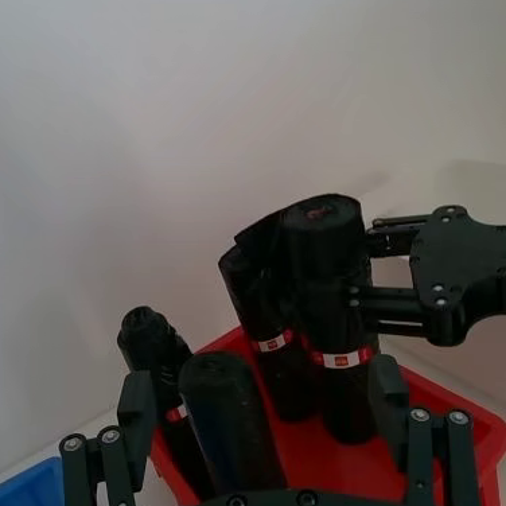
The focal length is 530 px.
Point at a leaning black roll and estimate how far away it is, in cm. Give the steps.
Pixel: (225, 431)
Opposite edges: (196, 435), (264, 412)
Apparent size = √((264 - 196)² + (435 - 412)²) = 72 px
Actual size ≈ 3.9 cm
Distance = focal length × actual size / apparent size = 530 × 3.9 / 72 = 28.7 cm
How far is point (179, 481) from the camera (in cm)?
34.0
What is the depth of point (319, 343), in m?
0.304
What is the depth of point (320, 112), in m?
0.601
